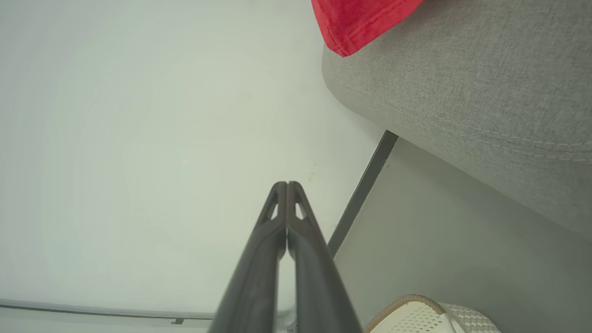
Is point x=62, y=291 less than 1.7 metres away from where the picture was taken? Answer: Yes
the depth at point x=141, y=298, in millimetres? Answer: That's 778 millimetres.
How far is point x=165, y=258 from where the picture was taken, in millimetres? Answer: Its depth is about 730 millimetres.
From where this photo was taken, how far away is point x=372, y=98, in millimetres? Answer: It's roughly 305 millimetres from the lens.
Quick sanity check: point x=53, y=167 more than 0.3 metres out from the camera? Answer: Yes
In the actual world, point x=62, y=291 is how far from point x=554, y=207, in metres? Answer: They're about 1.11 metres apart.
